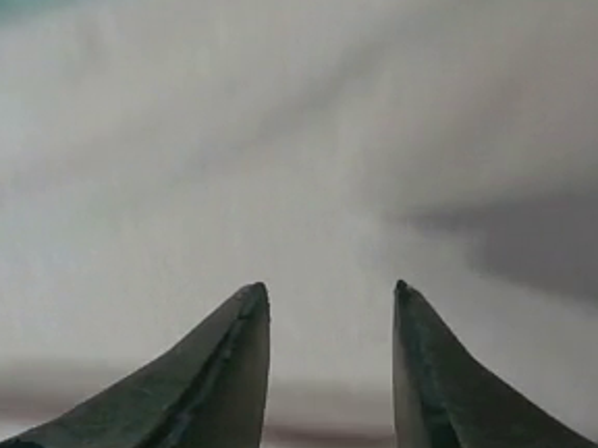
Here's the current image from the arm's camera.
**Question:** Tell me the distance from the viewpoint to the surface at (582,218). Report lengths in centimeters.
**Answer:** Roughly 14.2 cm from the viewpoint.

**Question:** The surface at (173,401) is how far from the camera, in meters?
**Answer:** About 0.094 m from the camera.

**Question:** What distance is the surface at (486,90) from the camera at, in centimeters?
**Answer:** Close to 14.1 cm.

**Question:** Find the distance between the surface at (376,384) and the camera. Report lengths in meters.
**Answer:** Roughly 0.184 m.

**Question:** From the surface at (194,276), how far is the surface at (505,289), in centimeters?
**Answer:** Approximately 8.0 cm.

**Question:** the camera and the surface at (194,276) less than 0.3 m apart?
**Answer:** Yes

